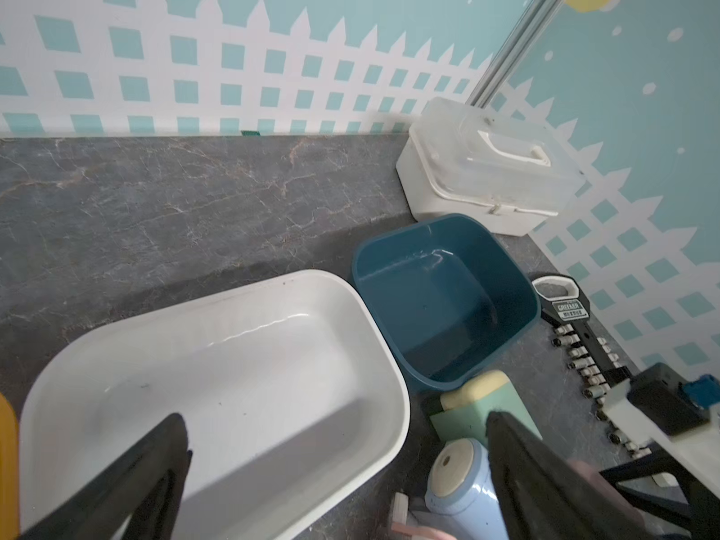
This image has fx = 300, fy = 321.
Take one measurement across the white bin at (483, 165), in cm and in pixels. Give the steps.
True span ~ 27.9 cm
Edge pixels: (402, 151), (571, 197)
Span in the image = sqrt((571 - 402)**2 + (197 - 151)**2) = 175 px
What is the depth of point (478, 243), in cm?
43.7
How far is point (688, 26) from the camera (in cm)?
42.3
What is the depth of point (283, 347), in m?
0.306
